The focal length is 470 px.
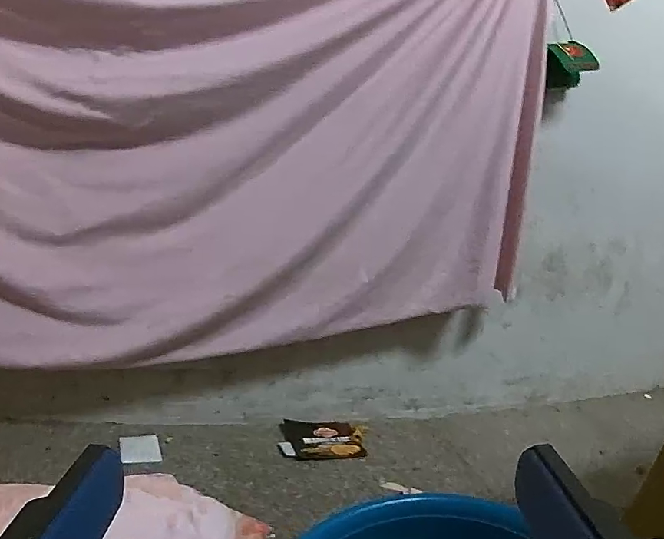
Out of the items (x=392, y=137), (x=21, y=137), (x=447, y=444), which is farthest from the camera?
(x=447, y=444)

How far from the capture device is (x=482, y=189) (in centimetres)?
107.3

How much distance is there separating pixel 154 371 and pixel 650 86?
69.70 inches

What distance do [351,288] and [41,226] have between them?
0.675 metres

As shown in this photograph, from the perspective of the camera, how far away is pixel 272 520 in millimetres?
850

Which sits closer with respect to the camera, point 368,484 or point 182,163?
point 182,163

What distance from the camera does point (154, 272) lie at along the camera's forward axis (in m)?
0.907

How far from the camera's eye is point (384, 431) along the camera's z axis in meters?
1.227

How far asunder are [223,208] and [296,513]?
650 mm

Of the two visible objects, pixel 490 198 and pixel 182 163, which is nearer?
pixel 182 163

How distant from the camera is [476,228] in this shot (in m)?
1.094

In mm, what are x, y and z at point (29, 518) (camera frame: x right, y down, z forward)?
(-58, 46, 67)

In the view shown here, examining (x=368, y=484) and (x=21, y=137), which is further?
(x=368, y=484)

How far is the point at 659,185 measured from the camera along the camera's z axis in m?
1.384

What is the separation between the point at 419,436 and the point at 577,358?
2.233ft

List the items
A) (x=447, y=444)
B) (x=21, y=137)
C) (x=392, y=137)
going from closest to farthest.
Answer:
1. (x=21, y=137)
2. (x=392, y=137)
3. (x=447, y=444)

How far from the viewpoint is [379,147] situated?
0.991 meters

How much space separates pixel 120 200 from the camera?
2.839ft

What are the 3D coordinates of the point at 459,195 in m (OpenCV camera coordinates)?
(0.297, -0.176, 1.066)

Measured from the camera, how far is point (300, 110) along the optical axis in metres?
0.943

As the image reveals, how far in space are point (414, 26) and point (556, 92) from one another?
485 mm

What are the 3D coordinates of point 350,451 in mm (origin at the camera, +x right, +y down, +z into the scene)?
(49, 454, 1118)

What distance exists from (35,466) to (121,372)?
12.29 inches
